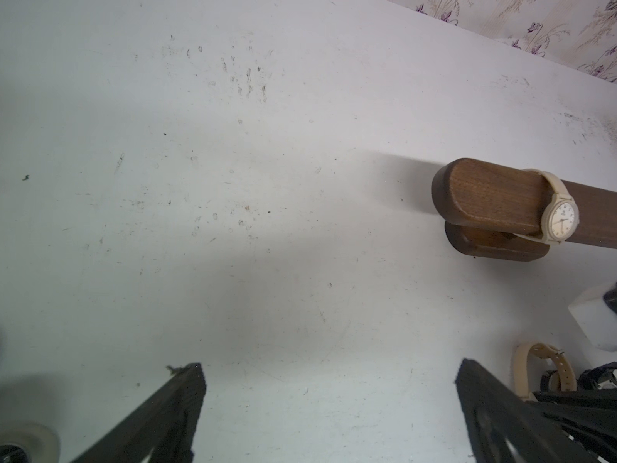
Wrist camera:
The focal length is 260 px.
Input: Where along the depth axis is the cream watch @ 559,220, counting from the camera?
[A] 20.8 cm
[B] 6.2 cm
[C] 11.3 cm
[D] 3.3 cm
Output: A
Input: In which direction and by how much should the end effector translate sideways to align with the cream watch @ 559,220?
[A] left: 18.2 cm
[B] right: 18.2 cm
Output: B
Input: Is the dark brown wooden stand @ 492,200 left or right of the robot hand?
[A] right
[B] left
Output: A
